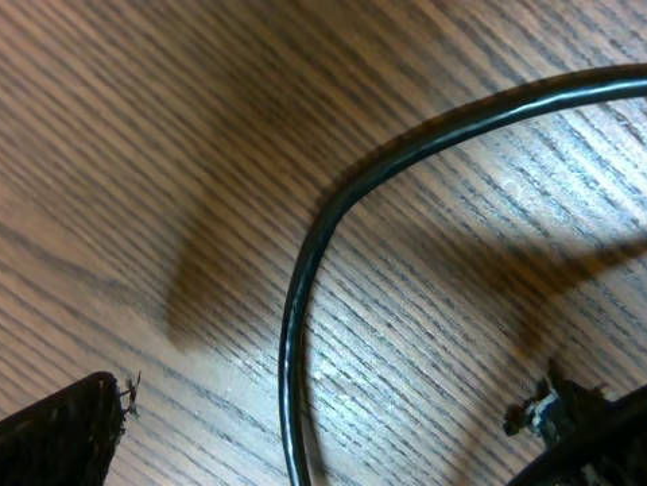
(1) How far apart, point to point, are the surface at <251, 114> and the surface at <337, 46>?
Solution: 2.2 centimeters
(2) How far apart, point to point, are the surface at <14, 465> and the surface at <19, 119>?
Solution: 7.5 centimeters
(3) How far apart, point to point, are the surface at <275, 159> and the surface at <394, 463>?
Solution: 8.0 centimeters
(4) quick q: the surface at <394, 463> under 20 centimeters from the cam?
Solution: yes
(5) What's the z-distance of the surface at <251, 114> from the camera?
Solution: 9.0 centimeters
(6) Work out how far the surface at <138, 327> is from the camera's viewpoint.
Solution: 11.4 centimeters
